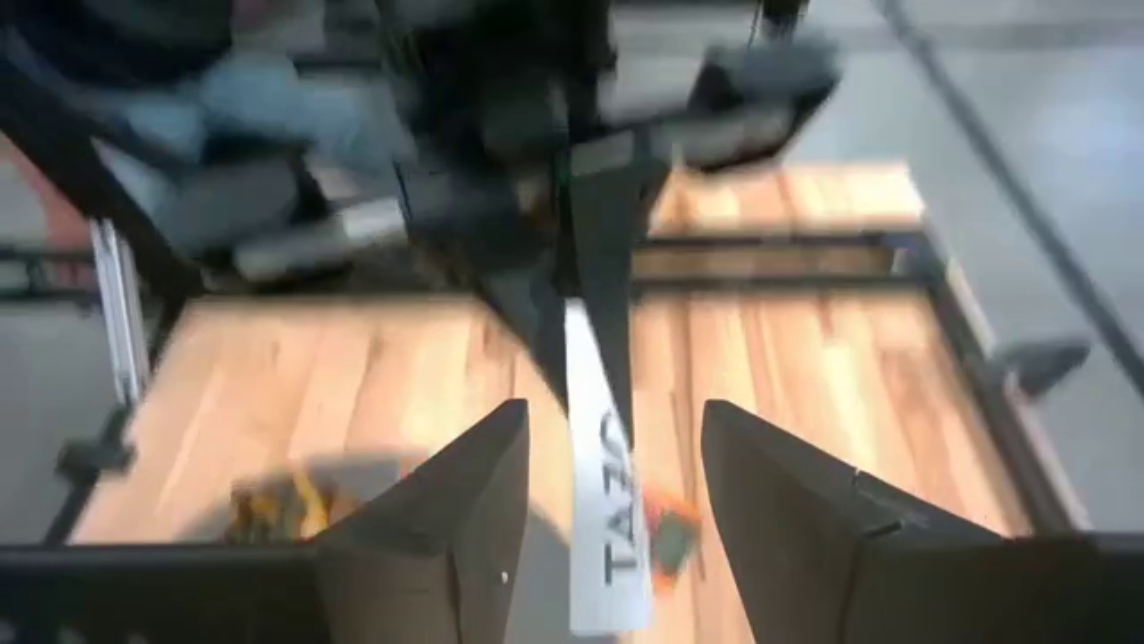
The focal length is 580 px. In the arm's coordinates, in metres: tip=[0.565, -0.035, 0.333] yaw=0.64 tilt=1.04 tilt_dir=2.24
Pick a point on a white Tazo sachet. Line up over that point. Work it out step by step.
White Tazo sachet: pixel (614, 600)
Going straight down, the gripper lands at: (618, 486)
Offset right in the image ≈ -0.002 m
Offset up in the image ≈ -0.024 m
Image right, in the arm's axes = (cos(yaw), sin(yaw)) = (cos(0.64), sin(0.64)) = (0.802, 0.597)
Image up, in the arm's axes = (-sin(yaw), cos(yaw)) = (-0.597, 0.802)
Move = offset right × image right + offset up × image up = -0.002 × (0.802, 0.597) + (-0.024) × (-0.597, 0.802) = (0.013, -0.020) m
New position = tip + move = (0.565, -0.035) + (0.013, -0.020) = (0.578, -0.055) m
Length of the move = √(0.013² + (-0.020)²) = 0.024 m
Lined up to begin with (within 0.02 m)? 0.024 ≥ 0.02, so no
